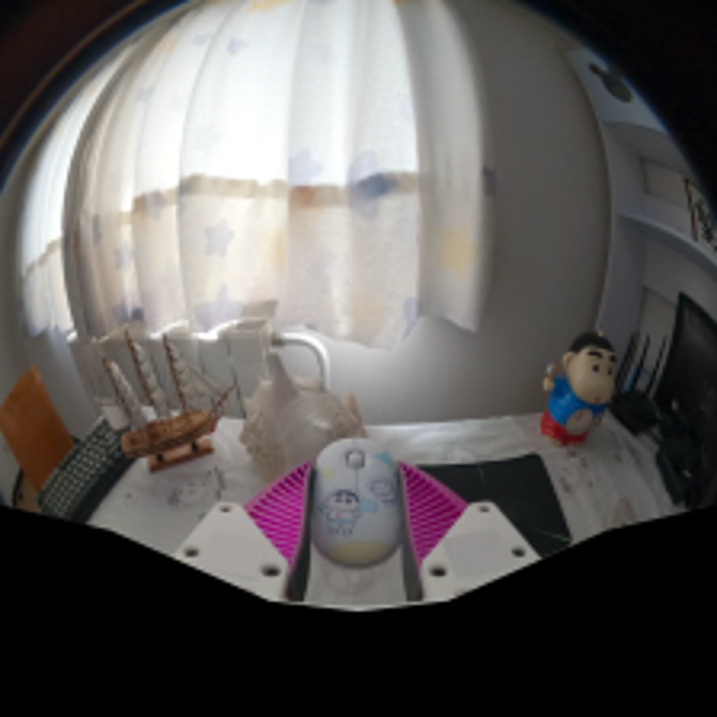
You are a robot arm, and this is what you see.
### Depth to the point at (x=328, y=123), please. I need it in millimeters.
376 mm

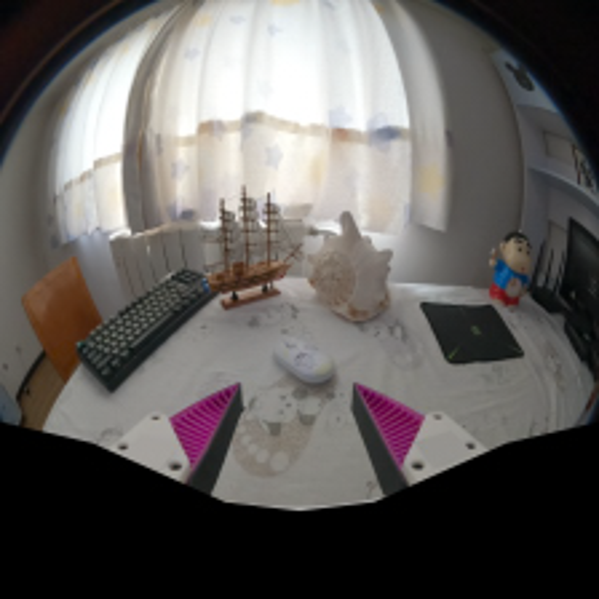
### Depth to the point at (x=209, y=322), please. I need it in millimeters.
427 mm

